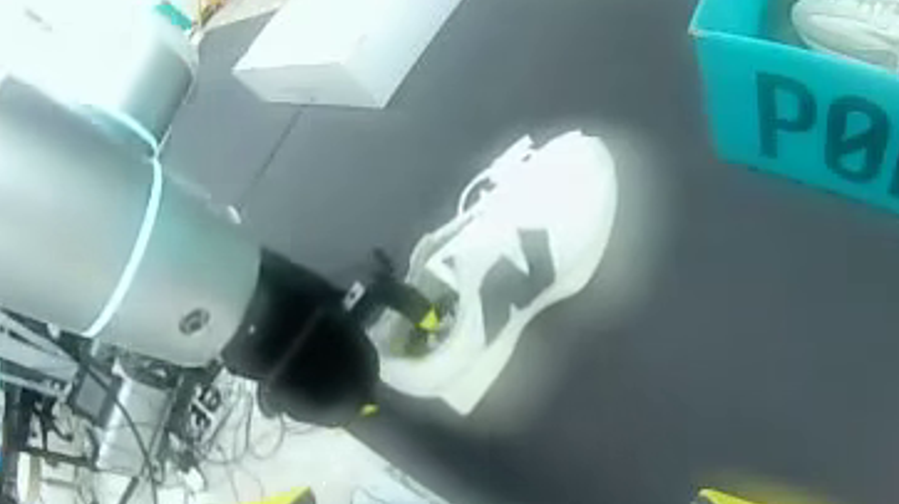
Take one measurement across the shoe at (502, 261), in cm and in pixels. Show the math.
Real size ≈ 28.3 cm
Endpoints: (388, 386), (605, 150)
Size in the image = sqrt((605 - 388)^2 + (386 - 150)^2) = 321 px
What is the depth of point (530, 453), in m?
0.439
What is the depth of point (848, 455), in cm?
32.7
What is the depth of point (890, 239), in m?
0.361
